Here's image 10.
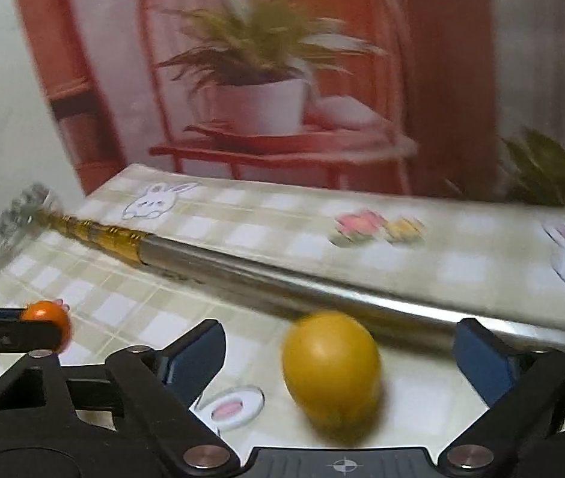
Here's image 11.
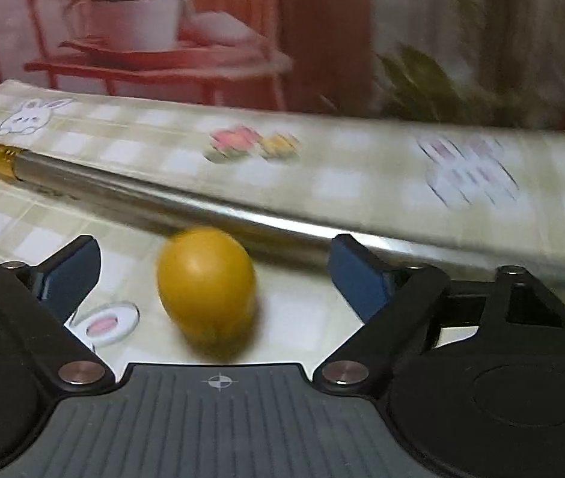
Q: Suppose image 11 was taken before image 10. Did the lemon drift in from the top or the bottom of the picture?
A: the top
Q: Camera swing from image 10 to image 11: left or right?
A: right
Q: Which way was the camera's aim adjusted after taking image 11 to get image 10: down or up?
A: up
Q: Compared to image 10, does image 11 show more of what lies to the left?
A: no
